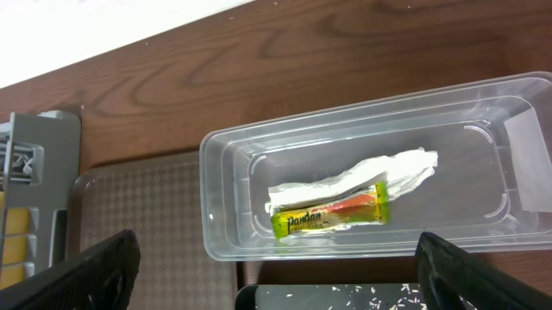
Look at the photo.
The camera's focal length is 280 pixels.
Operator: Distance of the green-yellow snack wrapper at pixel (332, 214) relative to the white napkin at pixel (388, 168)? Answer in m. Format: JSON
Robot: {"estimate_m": 0.081}
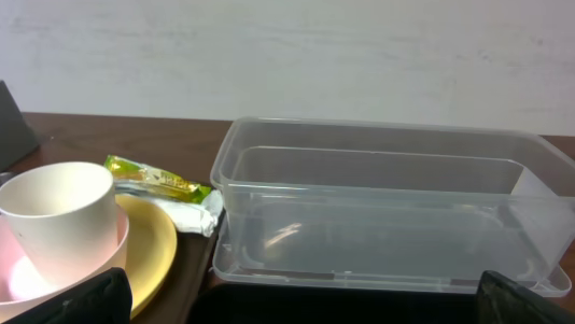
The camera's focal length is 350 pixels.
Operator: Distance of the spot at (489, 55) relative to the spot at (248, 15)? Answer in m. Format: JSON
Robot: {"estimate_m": 0.385}
